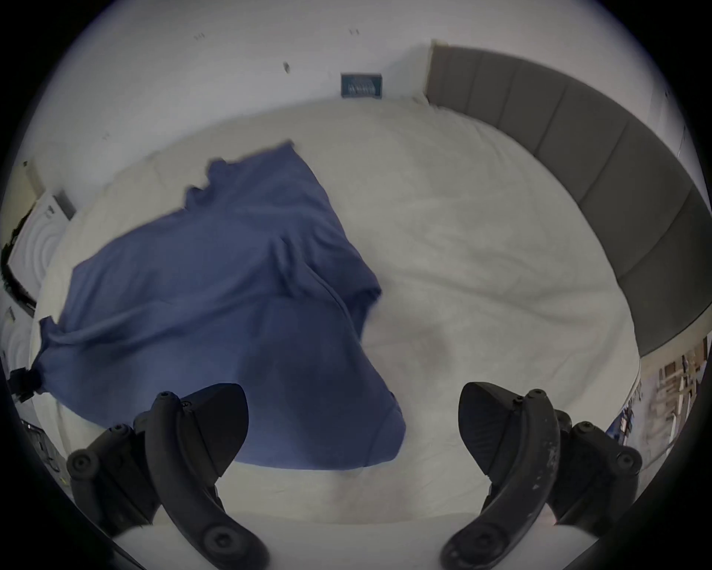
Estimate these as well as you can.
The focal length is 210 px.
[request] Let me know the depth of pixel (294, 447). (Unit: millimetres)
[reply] That's 119mm.
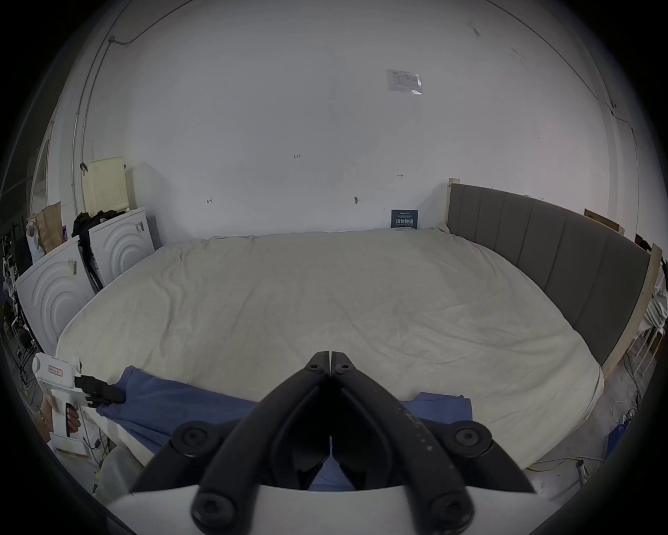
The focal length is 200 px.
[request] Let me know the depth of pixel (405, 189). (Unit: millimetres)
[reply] That's 1105mm.
